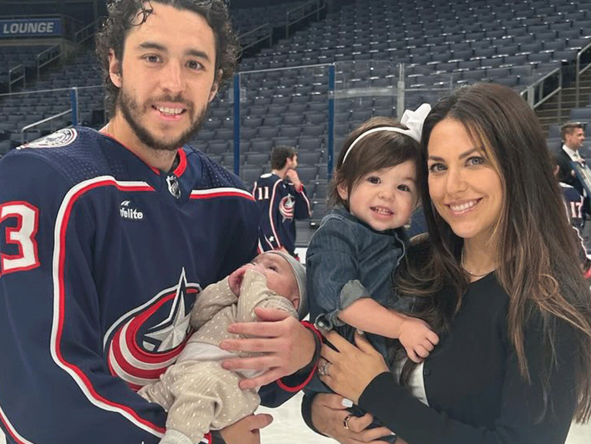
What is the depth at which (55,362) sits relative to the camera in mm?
1154

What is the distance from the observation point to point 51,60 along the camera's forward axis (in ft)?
58.5

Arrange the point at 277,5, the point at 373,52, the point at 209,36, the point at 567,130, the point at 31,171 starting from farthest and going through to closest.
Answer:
1. the point at 277,5
2. the point at 373,52
3. the point at 567,130
4. the point at 209,36
5. the point at 31,171

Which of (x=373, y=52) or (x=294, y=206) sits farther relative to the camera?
(x=373, y=52)

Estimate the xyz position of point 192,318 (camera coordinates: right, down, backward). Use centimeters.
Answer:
(-19, 18, -149)

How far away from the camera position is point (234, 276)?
150 centimetres

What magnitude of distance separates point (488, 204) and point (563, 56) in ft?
33.2

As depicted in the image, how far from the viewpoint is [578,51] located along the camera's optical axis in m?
10.8

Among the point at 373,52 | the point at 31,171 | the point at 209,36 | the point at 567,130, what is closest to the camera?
the point at 31,171

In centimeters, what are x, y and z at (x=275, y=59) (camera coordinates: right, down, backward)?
(-37, -294, -1475)

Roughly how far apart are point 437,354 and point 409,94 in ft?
14.8

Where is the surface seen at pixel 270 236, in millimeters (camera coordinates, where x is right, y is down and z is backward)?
(-203, 117, -6657)

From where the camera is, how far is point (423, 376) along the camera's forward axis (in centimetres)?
146

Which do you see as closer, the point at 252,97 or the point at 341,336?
the point at 341,336

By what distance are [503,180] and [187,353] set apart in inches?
24.5

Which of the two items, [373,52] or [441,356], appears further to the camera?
[373,52]

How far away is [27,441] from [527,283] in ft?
2.65

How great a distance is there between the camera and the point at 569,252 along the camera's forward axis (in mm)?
1386

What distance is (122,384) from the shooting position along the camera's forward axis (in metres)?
1.21

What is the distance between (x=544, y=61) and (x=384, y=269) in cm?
972

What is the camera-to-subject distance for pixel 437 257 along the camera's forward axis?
153 centimetres

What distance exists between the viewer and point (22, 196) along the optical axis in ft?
3.88

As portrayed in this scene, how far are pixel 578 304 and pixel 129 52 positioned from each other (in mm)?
848
